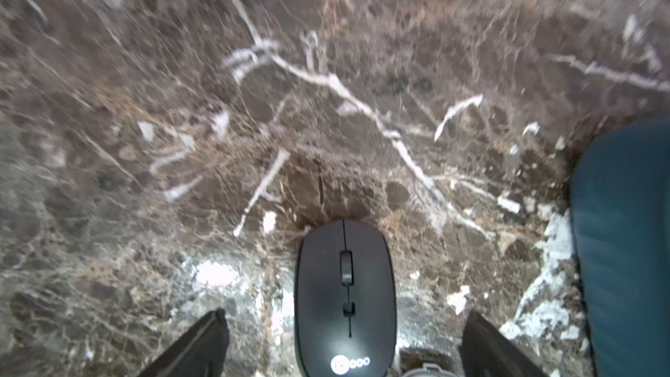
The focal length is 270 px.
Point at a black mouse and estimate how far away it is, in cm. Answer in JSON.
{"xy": [344, 275], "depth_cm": 14.3}
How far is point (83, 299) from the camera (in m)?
0.148
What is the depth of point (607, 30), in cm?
18.4
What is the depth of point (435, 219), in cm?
17.5
